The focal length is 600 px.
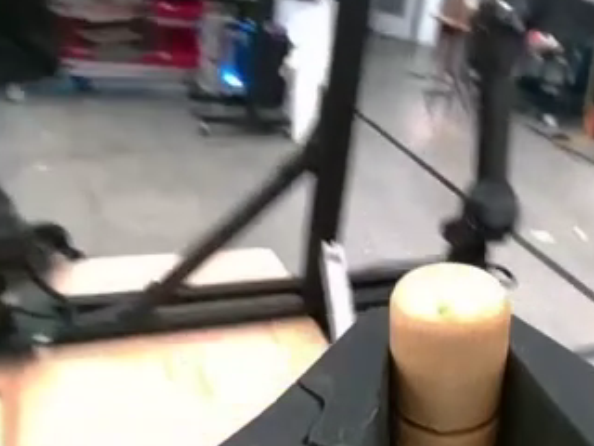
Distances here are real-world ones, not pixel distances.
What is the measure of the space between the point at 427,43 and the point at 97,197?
3.966 meters

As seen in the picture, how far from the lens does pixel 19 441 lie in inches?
22.25

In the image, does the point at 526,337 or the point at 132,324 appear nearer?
the point at 526,337

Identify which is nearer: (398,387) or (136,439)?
(398,387)

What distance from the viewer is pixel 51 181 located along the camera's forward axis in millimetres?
3205

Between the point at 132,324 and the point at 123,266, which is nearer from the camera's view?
the point at 132,324

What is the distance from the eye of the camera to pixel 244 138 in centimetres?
421.7

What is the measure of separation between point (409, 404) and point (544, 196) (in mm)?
4154

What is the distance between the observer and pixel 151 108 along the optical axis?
4.561 metres

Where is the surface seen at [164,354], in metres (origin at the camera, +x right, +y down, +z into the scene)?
(-0.145, 0.147, 0.695)

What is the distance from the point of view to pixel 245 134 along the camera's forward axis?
426.7 centimetres

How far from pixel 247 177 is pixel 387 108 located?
7.085 ft

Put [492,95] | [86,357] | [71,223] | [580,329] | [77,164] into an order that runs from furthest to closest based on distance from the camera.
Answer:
[77,164]
[71,223]
[580,329]
[492,95]
[86,357]

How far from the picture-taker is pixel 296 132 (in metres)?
4.225

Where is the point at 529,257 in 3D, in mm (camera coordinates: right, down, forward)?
(1211, 178, 2984)

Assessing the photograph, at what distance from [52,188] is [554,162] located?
356.7cm

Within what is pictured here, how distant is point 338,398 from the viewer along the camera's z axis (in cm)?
7.1

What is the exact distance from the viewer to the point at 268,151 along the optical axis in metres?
4.035

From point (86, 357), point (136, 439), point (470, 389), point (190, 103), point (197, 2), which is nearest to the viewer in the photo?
point (470, 389)

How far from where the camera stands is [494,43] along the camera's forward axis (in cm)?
69.2

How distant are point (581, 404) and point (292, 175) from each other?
25.13 inches

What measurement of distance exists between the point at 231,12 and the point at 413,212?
2.021m

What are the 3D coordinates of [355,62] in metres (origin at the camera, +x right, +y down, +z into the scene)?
(0.065, -0.173, 0.651)
